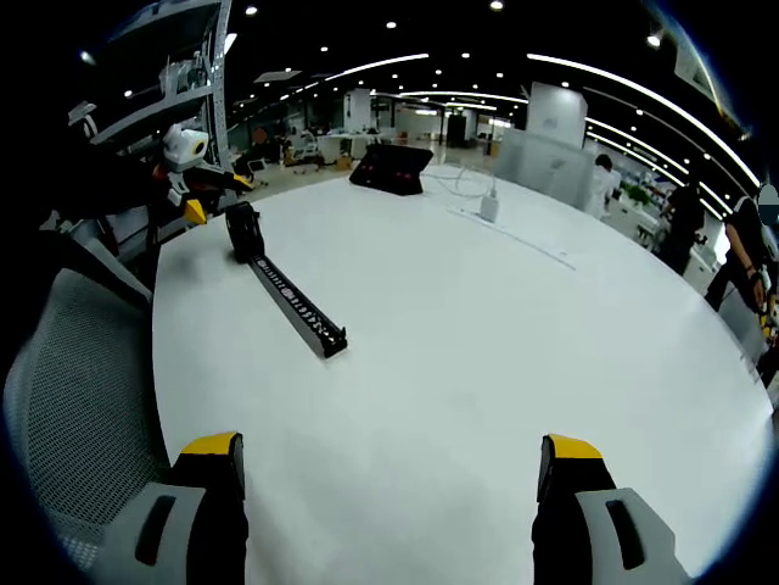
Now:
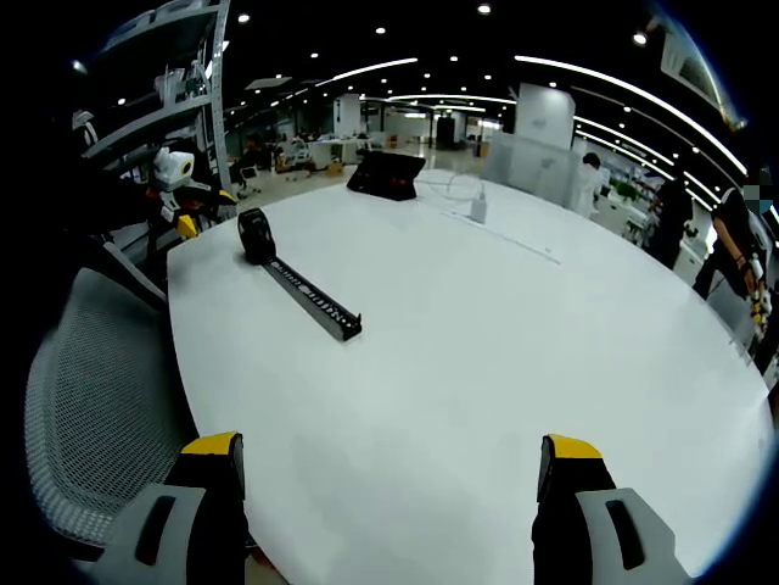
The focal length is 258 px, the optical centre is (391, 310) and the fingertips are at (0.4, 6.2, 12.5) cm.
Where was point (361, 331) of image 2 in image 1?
[345, 347]
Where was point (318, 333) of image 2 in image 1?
[299, 347]
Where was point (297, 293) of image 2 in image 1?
[280, 297]
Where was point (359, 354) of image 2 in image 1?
[345, 370]
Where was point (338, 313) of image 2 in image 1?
[321, 325]
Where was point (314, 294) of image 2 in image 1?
[297, 299]
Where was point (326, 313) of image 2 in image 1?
[308, 324]
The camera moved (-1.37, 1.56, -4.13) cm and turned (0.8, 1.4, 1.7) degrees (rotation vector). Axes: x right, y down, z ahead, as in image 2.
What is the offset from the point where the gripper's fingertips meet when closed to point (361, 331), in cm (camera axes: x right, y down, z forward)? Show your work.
Match in image 1: (345, 347)
Lens distortion: small
Corrected for the turn = (345, 347) rotated by (-0.8, -1.4, -1.7) degrees = (340, 352)
Disparity in x = 340 - 361 = -21 px
Pixels from centre = 340 - 391 = -51 px
Depth = (focal length * move right - pixels from centre * move ahead) / disparity = (258 * (-1.37) - (-51) * (-4.13)) / (-21) = (-353.46 - 210.63) / (-21) = -564.09 / (-21) = 26.9 cm
Right of the camera = (x - centre x) * depth / focal length = (361 - 391) * 26.9 / 258 = -3.1 cm
Down from the camera = (y - centre y) * depth / focal length = (331 - 310) * 26.9 / 258 = 2.2 cm
From the fingertips = (right, down, depth) - fingertips = (-3.1, 2.2, 26.9) - (0.4, 6.2, 12.5) = (-3.5, -4.0, 14.4) cm
Between the fingers? no
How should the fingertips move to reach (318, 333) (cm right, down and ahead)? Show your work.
Match in image 1: (299, 347)
Lens distortion: too large to triangulate
Estimated depth: about 26.9 cm
Right of the camera: about -7.8 cm
Down from the camera: about 2.4 cm
From the fingertips = (right, down, depth) - fingertips = (-7.8, 2.4, 26.9) - (0.4, 6.2, 12.5) = (-8.2, -3.8, 14.4) cm
Between the fingers? no
